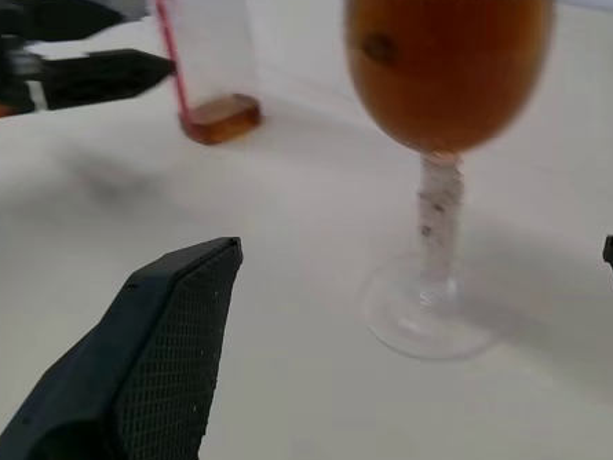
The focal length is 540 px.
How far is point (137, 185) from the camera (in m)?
0.344
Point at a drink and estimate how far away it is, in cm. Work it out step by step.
Position in the image: (438, 62)
Opposite edges: (347, 49), (544, 57)
Apparent size = √((544 − 347)² + (57 − 49)²) = 197 px
Actual size ≈ 6.0 cm
Depth = focal length × actual size ÷ apparent size = 540 × 6.0 ÷ 197 = 16.4 cm
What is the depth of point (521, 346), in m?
0.231
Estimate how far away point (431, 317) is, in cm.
24.6
